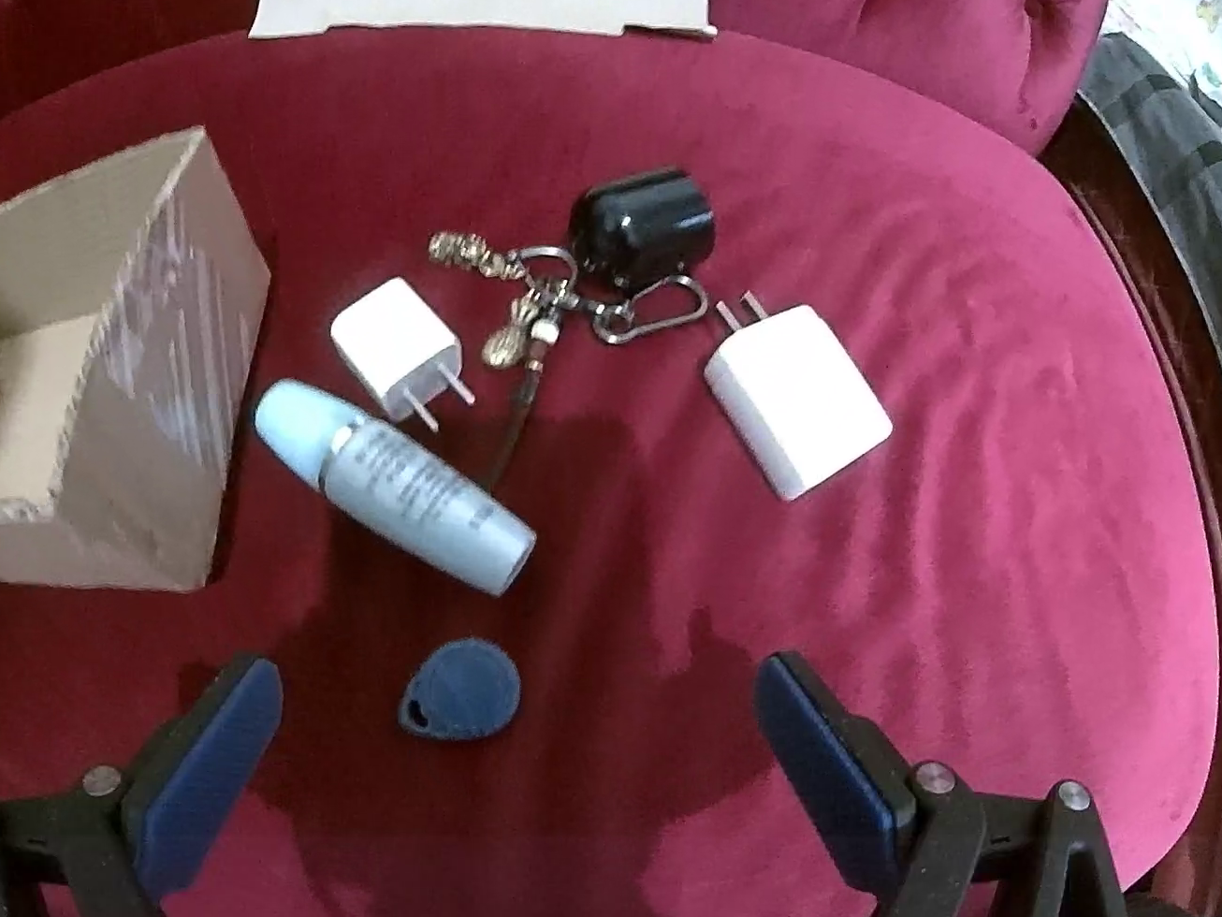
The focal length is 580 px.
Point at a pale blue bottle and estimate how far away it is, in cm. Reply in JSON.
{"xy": [398, 485], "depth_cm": 14.4}
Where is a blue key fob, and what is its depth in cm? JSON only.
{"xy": [458, 703], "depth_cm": 14.5}
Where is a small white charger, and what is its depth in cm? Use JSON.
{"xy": [398, 345], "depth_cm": 15.8}
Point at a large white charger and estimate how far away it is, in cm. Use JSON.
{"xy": [798, 406], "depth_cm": 15.7}
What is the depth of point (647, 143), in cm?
22.6
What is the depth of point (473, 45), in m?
0.258
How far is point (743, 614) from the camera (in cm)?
16.0
